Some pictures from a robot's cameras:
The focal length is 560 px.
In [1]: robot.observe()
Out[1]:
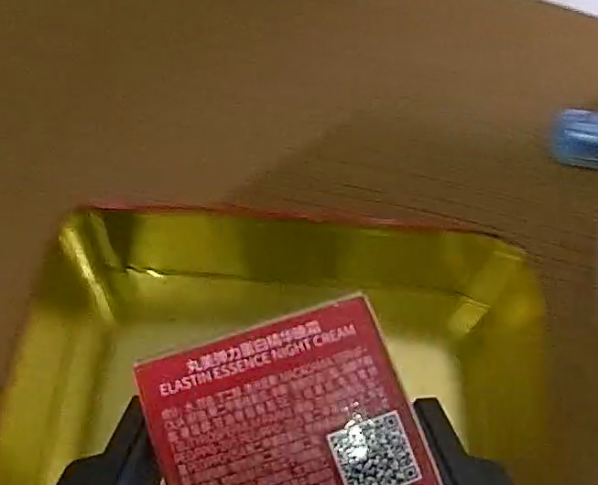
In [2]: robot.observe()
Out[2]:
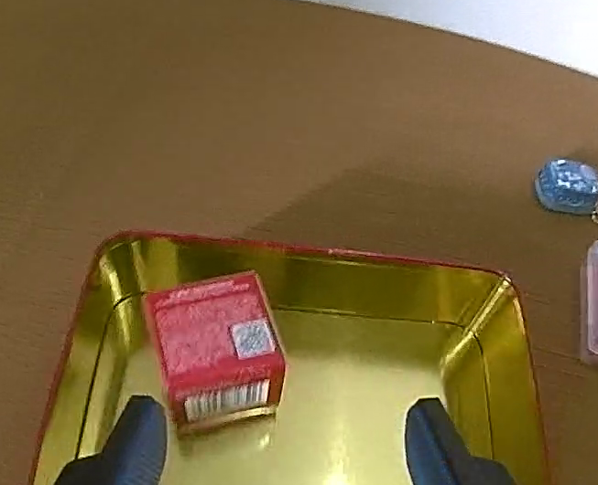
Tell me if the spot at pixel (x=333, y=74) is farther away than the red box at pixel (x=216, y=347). yep
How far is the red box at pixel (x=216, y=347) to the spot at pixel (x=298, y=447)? That's roughly 6.9 centimetres.
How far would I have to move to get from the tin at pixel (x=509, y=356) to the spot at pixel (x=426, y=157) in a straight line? Close to 16.8 centimetres.
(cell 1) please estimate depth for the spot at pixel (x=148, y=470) Close to 10.1 centimetres.
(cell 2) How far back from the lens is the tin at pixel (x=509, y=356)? 24.1 centimetres from the camera.
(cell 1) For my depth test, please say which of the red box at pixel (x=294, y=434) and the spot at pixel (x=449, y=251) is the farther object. the spot at pixel (x=449, y=251)
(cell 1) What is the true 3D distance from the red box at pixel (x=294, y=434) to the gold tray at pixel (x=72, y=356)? Around 16.2 centimetres.
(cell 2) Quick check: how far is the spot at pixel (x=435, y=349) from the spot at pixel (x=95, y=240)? Roughly 19.7 centimetres.
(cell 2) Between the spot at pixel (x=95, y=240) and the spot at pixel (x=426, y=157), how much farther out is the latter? Something like 5.9 centimetres.
